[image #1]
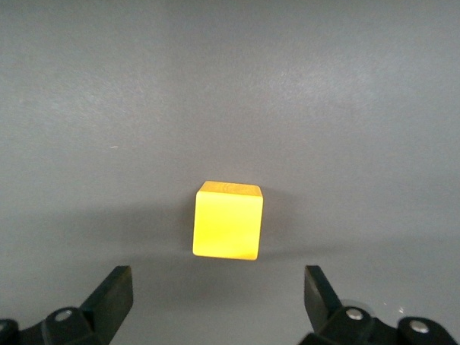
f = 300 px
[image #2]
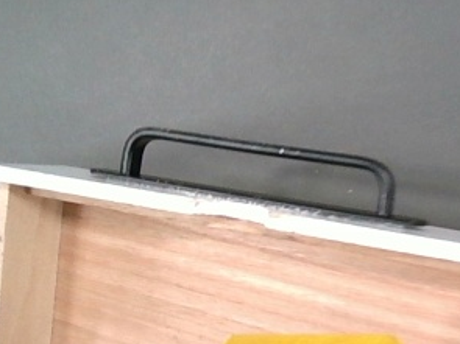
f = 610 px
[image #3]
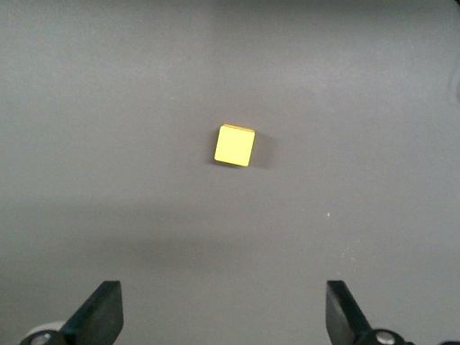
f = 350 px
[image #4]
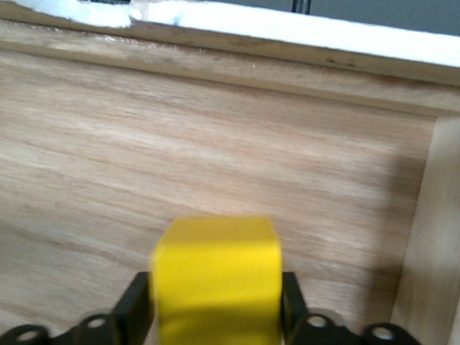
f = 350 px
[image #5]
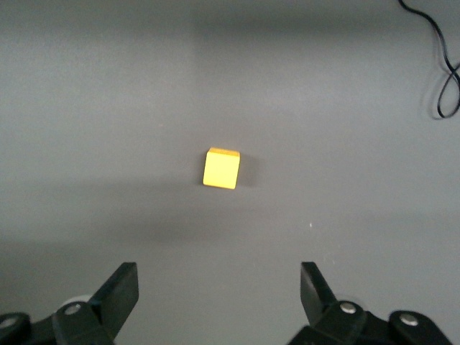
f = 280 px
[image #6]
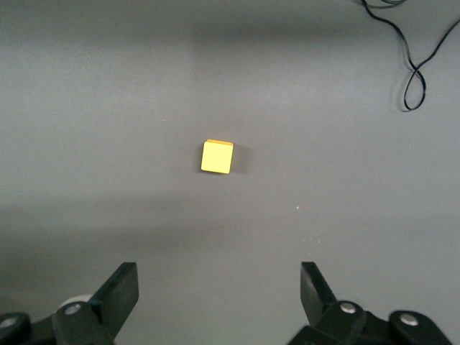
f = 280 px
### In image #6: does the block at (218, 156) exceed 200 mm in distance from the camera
Yes

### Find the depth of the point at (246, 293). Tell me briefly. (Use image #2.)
Close to 384 mm.

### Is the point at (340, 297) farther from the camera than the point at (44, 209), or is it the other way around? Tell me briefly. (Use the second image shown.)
The more distant is the point at (44, 209).

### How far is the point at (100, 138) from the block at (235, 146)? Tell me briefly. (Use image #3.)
223 mm or so.

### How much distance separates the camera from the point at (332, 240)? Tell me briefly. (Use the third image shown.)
The camera is 571 mm from the point at (332, 240).

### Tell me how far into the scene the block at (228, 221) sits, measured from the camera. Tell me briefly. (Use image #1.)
Somewhere near 216 mm.

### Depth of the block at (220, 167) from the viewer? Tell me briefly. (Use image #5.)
Somewhere near 421 mm.

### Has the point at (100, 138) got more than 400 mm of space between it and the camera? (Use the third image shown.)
Yes

